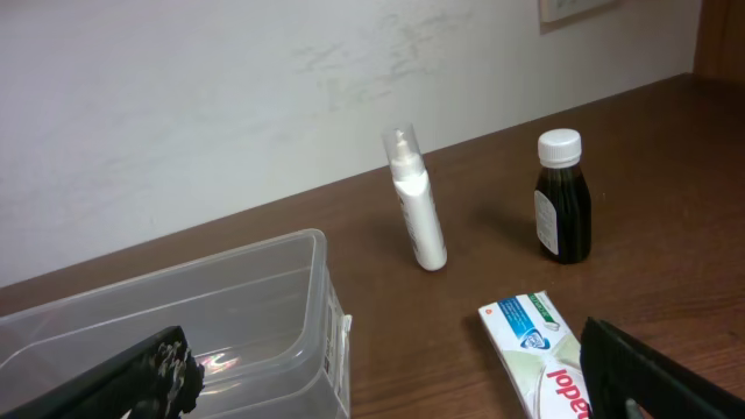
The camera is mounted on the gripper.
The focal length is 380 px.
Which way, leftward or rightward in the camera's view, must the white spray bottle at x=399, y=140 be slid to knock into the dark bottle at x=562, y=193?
rightward
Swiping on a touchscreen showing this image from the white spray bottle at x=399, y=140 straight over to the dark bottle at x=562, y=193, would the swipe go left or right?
right
